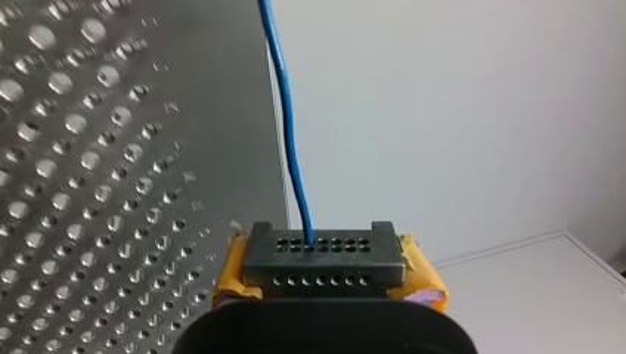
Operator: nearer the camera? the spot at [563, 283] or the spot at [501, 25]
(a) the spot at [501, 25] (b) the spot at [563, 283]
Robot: a
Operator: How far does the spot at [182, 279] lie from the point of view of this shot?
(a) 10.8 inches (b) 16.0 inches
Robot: a
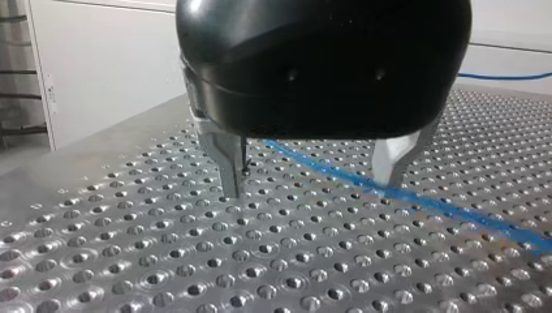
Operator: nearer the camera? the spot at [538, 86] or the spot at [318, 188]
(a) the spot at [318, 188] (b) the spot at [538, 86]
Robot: a
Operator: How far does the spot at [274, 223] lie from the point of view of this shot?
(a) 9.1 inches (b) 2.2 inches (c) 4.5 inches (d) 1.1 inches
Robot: a
